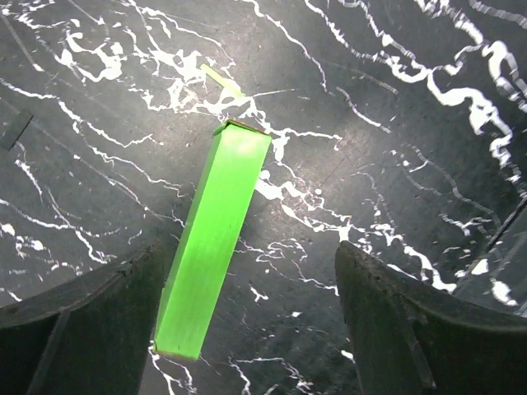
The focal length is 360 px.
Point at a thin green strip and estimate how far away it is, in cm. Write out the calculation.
Location: (228, 84)
Edge pixels: (203, 64), (243, 95)
Span in pixels = √((243 - 203)² + (95 - 64)²) = 51 px
Actual span ≈ 3.5 cm
Depth = focal length · actual span / span in pixels = 360 · 3.5 / 51 = 24.7 cm
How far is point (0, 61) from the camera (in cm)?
23.2
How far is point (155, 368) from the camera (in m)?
0.272
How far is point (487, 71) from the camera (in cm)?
27.5
